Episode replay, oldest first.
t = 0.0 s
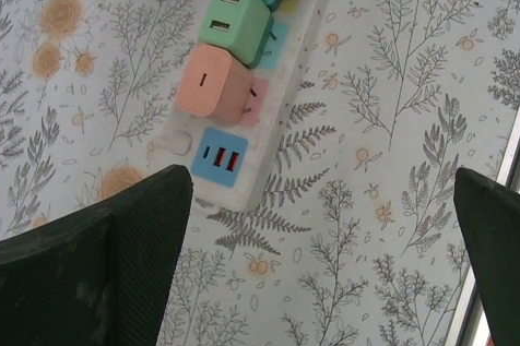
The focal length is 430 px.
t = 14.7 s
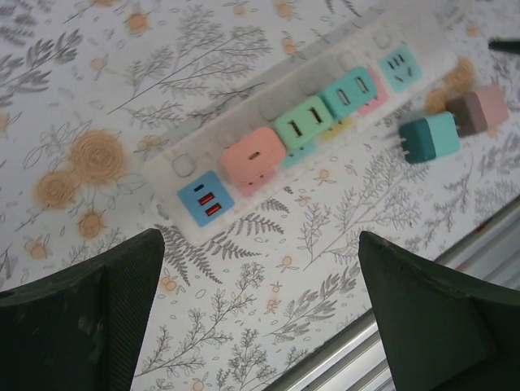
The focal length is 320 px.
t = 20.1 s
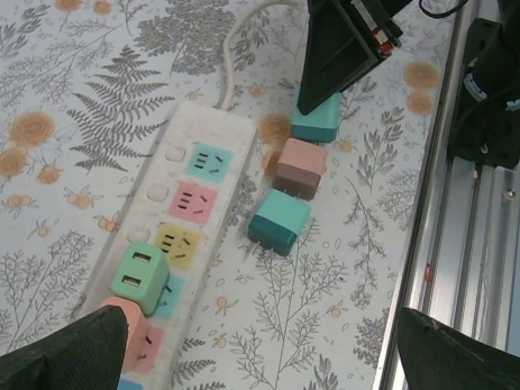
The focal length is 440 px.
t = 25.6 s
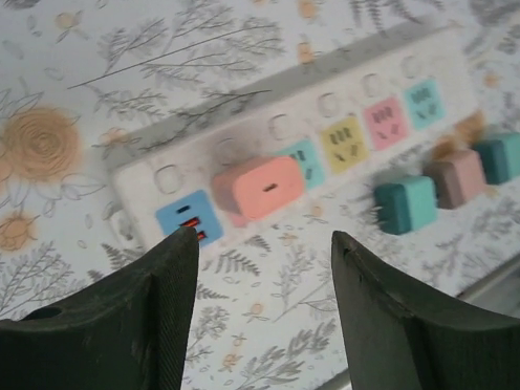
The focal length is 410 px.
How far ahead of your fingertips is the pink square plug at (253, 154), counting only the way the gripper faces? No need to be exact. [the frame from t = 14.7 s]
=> 8 cm
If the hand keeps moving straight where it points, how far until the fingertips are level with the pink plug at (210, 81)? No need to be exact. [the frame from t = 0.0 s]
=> 10 cm
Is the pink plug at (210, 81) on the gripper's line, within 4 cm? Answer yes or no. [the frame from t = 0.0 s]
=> no
